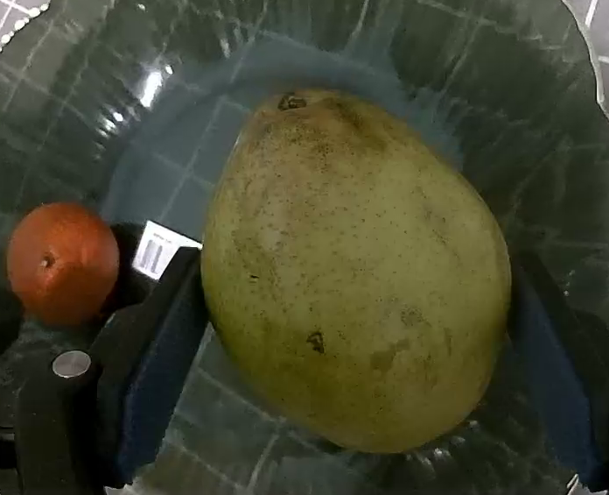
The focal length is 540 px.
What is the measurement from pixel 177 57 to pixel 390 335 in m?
0.17

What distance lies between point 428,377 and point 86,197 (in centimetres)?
17.4

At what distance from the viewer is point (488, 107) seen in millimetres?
169

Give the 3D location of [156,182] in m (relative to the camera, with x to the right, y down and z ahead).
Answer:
(-0.060, -0.024, 0.213)

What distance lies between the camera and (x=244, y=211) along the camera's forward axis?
9.7cm

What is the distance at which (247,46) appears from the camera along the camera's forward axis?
0.20m

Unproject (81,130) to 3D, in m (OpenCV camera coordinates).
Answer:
(-0.096, -0.046, 0.213)

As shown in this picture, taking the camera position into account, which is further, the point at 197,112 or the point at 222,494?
the point at 197,112

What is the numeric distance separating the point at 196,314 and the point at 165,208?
11.2 centimetres

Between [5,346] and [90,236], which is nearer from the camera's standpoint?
[5,346]

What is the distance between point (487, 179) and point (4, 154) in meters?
0.19

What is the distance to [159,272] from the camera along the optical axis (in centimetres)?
20.6

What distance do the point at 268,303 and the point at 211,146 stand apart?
0.13 meters

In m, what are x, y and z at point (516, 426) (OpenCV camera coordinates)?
(0.058, 0.054, 0.141)

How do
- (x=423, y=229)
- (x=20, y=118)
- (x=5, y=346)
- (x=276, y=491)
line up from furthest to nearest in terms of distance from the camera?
(x=20, y=118) → (x=276, y=491) → (x=5, y=346) → (x=423, y=229)

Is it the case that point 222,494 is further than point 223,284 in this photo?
Yes

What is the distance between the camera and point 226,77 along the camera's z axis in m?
0.21

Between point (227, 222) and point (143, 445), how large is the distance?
0.141ft

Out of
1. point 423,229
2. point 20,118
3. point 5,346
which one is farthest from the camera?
point 20,118

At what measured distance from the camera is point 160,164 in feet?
0.70

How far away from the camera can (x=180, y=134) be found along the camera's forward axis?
0.696 ft

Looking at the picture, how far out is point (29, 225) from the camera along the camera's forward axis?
0.18m

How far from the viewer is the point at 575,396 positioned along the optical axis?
72 millimetres
